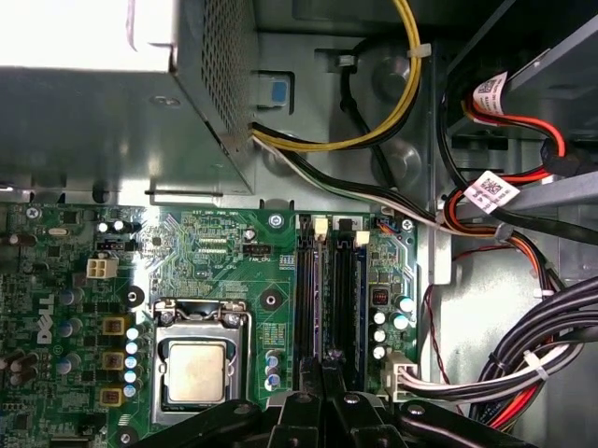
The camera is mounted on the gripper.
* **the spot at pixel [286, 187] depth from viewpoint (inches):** 8.6
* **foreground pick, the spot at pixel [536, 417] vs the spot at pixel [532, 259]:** spot at pixel [532, 259]
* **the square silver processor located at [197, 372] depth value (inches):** 7.7
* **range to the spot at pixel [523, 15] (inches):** 5.8
